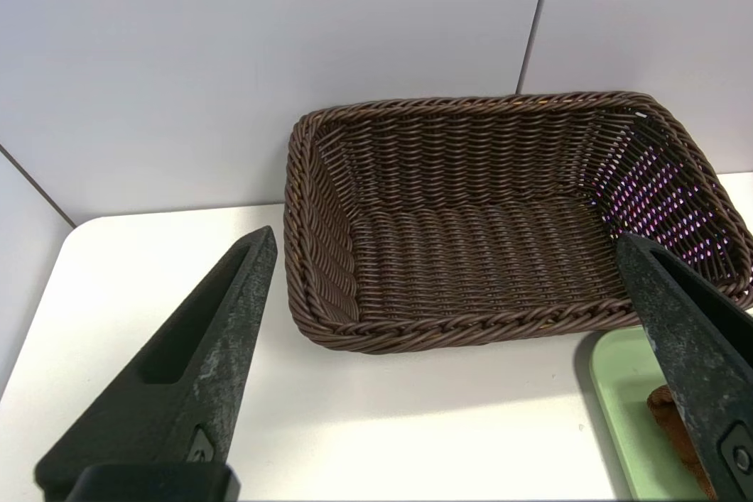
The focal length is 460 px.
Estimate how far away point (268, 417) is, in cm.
32.0
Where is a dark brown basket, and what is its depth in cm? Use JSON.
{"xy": [464, 199], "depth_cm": 41.7}
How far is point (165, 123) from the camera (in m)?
0.349
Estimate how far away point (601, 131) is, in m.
0.382
